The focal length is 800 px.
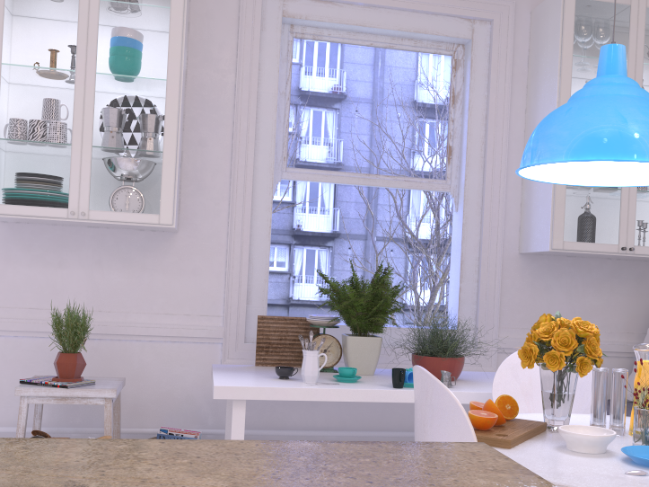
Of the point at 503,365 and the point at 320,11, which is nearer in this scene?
the point at 503,365

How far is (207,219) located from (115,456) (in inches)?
127

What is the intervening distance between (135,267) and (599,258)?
8.11 feet

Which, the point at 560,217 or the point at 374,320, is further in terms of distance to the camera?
the point at 560,217

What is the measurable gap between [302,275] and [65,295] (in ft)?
12.1

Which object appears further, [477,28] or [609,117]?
[477,28]

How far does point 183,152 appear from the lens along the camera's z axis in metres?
4.01

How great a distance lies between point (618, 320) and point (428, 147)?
1423 millimetres

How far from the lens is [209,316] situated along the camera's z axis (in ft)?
13.1

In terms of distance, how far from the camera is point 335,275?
749cm

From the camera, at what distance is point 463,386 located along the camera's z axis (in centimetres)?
328

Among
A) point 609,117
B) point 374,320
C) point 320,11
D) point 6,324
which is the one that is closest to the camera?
point 609,117

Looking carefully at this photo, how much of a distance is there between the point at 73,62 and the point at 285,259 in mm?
4032

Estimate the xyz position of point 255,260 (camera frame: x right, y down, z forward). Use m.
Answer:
(-0.35, 0.09, 4.08)

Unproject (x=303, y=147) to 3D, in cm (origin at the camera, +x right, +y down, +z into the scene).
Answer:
(-11, -50, 425)

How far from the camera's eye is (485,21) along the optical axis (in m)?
4.31

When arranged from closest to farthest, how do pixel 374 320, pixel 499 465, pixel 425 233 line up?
pixel 499 465 < pixel 374 320 < pixel 425 233

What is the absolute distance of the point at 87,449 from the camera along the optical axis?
2.81 ft

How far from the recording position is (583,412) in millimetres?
2806

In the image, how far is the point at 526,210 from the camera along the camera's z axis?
13.8ft

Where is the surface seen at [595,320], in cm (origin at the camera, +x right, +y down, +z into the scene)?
(150, 42, 431)

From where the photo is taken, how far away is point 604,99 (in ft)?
7.62

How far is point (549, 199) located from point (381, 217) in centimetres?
371
